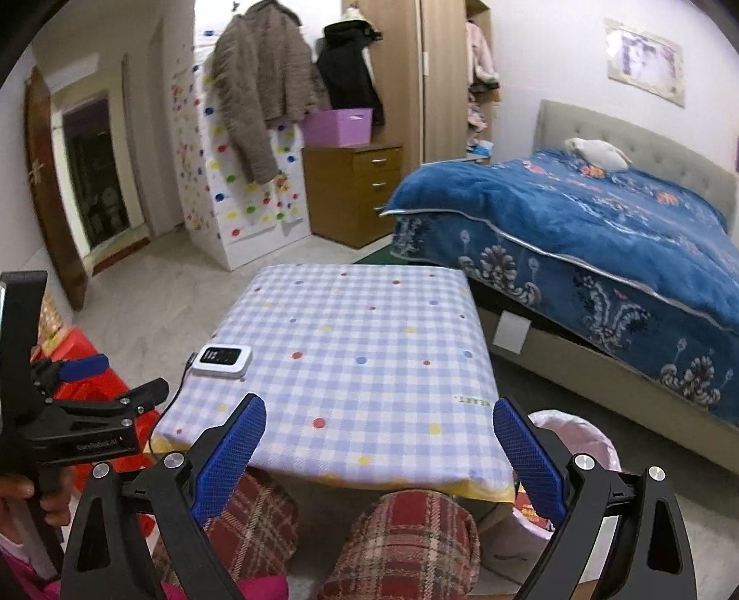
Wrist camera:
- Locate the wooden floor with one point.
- I can't see the wooden floor here.
